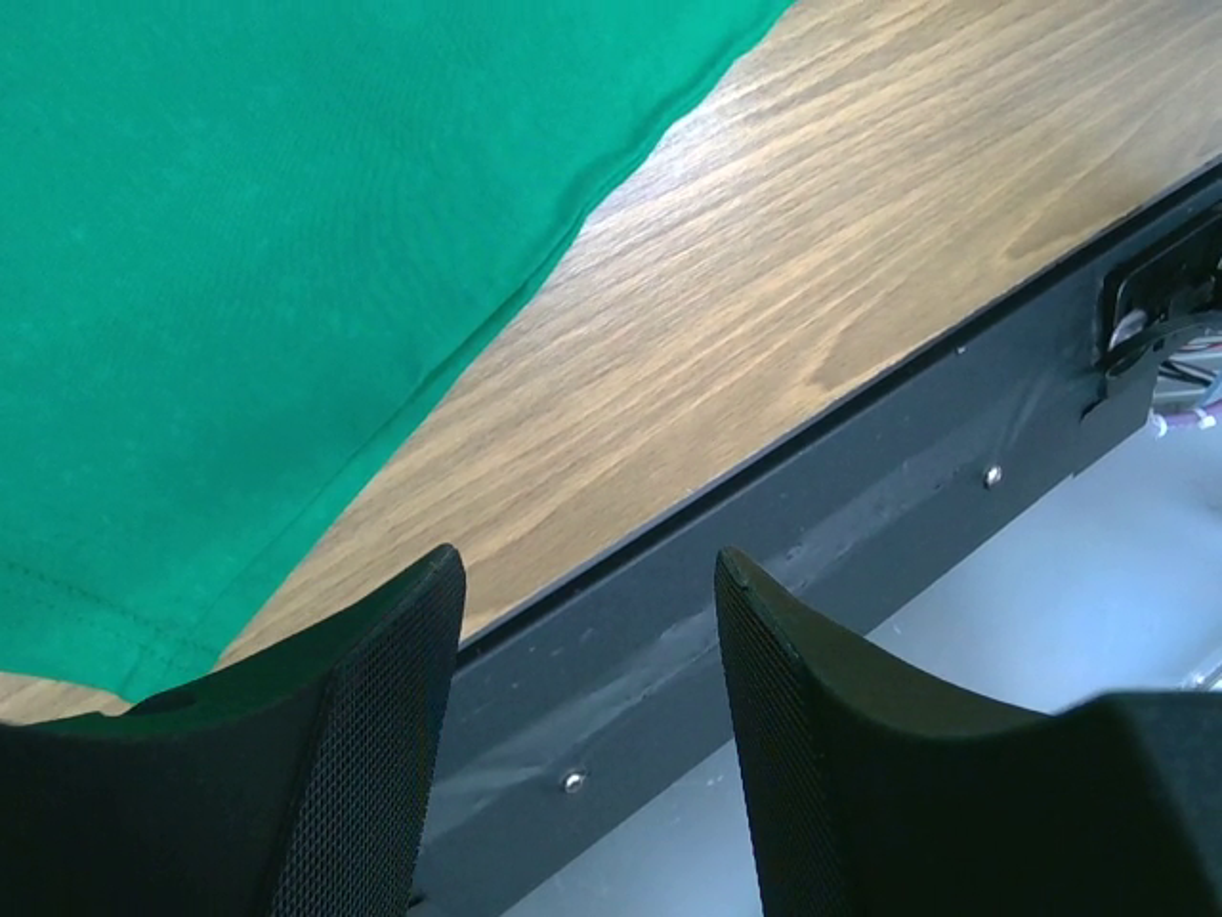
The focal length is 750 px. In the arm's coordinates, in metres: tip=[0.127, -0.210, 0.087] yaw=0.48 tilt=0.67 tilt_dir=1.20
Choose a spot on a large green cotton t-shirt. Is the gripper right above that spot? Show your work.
Large green cotton t-shirt: pixel (277, 211)
Going straight down, the gripper lands at: (451, 432)
Offset right in the image ≈ -0.035 m
Offset up in the image ≈ 0.062 m
Image right, in the arm's axes = (cos(yaw), sin(yaw)) = (cos(0.48), sin(0.48)) = (0.887, 0.462)
Image up, in the arm's axes = (-sin(yaw), cos(yaw)) = (-0.462, 0.887)
Move = offset right × image right + offset up × image up = -0.035 × (0.887, 0.462) + 0.062 × (-0.462, 0.887) = (-0.060, 0.039) m
Goal = tip + move = (0.127, -0.210) + (-0.060, 0.039) = (0.067, -0.171) m
Distance to move = √((-0.060)² + 0.039²) = 0.072 m
Lined up (within 0.02 m)? 0.072 ≥ 0.02, so no
